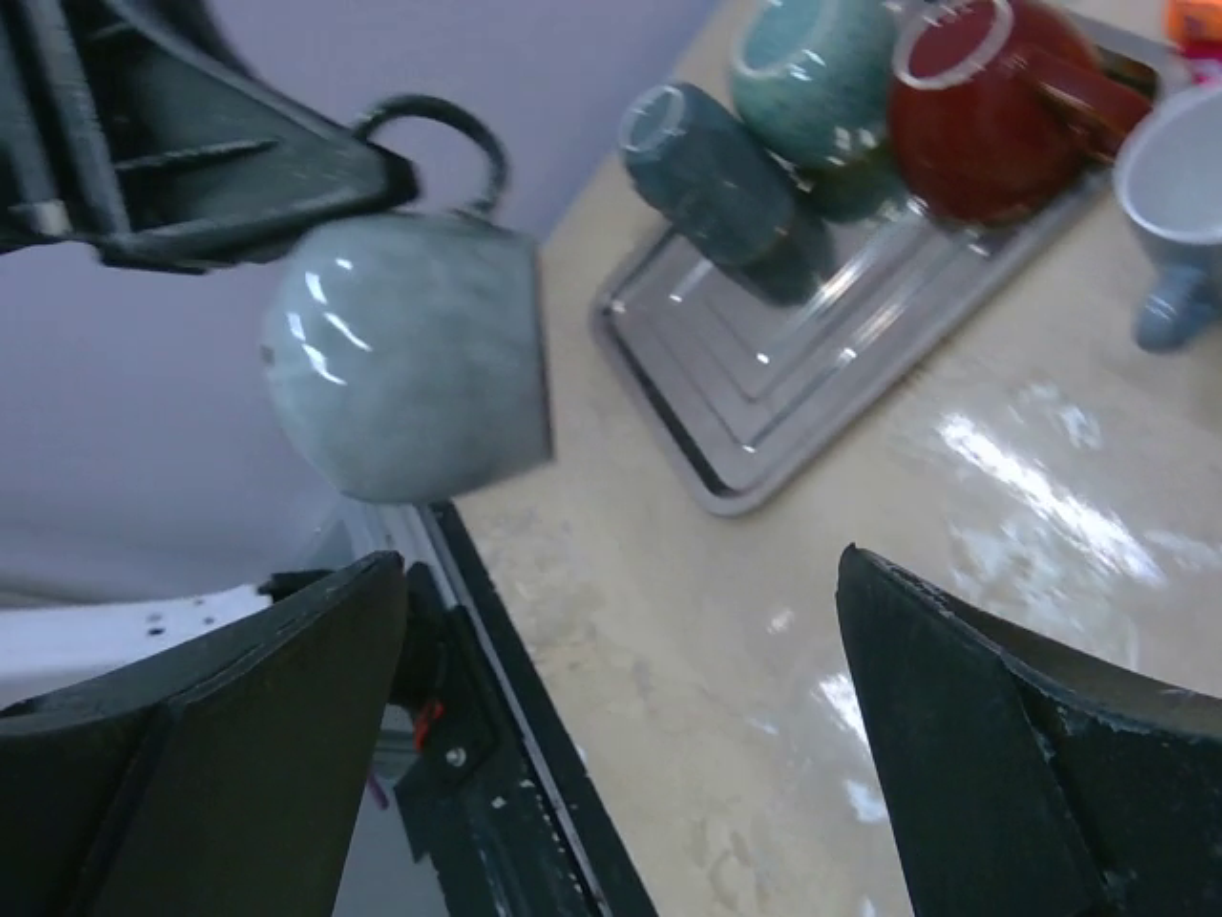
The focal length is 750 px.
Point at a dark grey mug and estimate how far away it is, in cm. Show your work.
Location: (697, 167)
Opposite edges: (632, 105), (778, 241)
Size in the image = sqrt((778 - 632)^2 + (241 - 105)^2) = 200 px
Actual size: about 13.4 cm
Distance from the camera = focal length * actual size / size in the image = 750 * 13.4 / 200 = 50.2 cm
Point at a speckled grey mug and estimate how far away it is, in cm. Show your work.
Location: (401, 329)
Opposite edges: (270, 311), (535, 288)
Size in the image = sqrt((535 - 270)^2 + (311 - 288)^2) = 266 px
Actual size: about 7.9 cm
Distance from the camera = focal length * actual size / size in the image = 750 * 7.9 / 266 = 22.3 cm
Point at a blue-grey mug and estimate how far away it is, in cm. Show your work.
Location: (1169, 163)
Opposite edges: (1167, 100), (1167, 350)
Size in the image = 350 - 100 = 250 px
Actual size: about 9.9 cm
Distance from the camera = focal length * actual size / size in the image = 750 * 9.9 / 250 = 29.7 cm
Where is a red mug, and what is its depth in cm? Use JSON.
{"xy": [1003, 106], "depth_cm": 36.8}
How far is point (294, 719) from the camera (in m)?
0.10
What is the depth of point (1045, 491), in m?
0.36
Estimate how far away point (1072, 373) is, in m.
0.37
